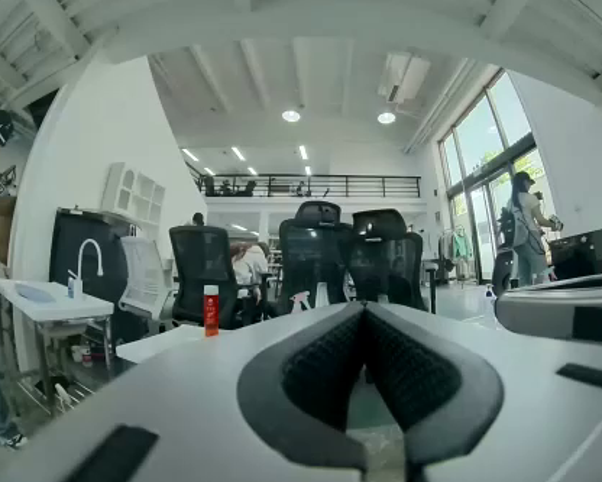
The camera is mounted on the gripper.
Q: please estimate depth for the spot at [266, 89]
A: The depth is 5.230 m.
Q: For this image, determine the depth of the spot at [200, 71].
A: Roughly 4.490 m.
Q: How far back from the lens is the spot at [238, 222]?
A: Estimated at 6.372 m.
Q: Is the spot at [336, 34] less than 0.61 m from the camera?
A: No
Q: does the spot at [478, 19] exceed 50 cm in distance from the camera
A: Yes
